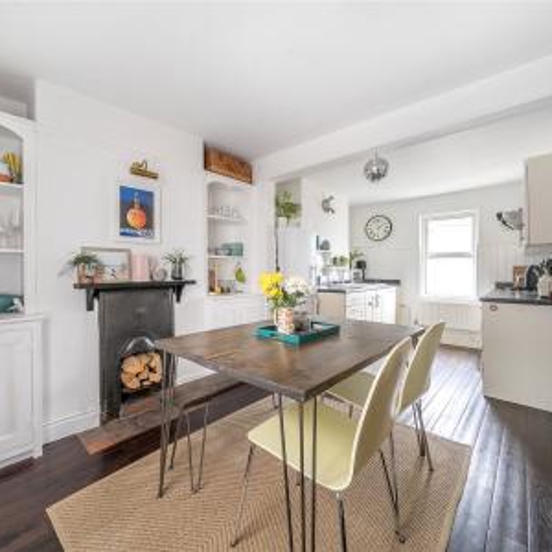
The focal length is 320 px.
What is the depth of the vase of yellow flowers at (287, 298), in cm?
178.2
